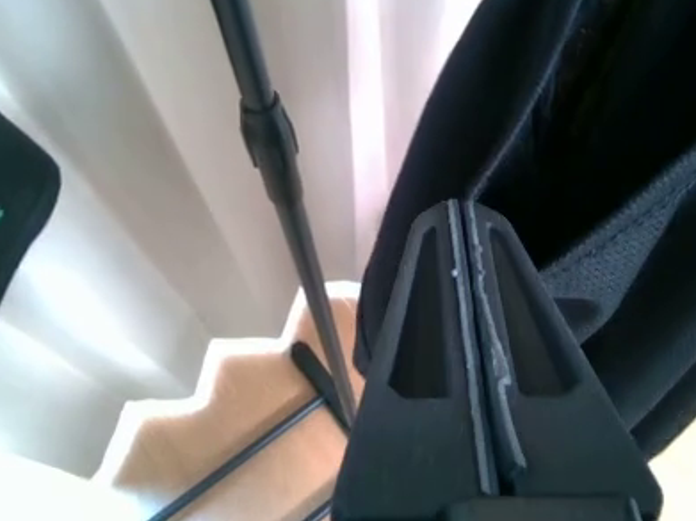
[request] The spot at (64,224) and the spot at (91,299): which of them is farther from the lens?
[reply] the spot at (91,299)
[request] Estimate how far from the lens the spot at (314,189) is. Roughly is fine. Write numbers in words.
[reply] eight hundred fifty-one millimetres
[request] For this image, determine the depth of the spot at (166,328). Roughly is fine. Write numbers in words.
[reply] nine hundred eighty-three millimetres
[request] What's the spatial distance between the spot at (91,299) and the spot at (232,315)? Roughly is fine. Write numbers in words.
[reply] two hundred seventy-nine millimetres
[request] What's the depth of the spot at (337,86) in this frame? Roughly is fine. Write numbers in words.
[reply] seven hundred forty-five millimetres
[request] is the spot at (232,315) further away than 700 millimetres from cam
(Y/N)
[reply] Y
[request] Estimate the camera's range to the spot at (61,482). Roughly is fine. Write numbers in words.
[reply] one thousand one hundred thirty-three millimetres
